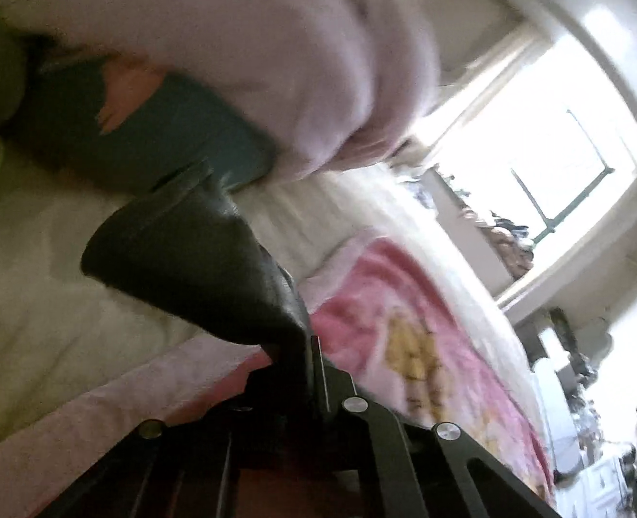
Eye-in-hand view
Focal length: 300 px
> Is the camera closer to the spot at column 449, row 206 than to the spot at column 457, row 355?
No.
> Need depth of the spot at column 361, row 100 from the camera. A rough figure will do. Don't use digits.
Thirty-four centimetres.
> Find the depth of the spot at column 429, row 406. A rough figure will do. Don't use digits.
Thirty-nine centimetres.
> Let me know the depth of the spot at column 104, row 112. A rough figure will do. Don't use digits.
Nineteen centimetres.
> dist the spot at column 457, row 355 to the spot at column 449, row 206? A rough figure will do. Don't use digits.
Two hundred twenty-nine centimetres.
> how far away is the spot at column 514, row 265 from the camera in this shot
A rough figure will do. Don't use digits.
Two hundred forty-six centimetres.
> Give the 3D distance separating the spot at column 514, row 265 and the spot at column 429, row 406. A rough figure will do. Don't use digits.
Two hundred seventy-one centimetres.
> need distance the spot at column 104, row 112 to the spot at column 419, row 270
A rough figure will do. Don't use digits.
Sixty-four centimetres.
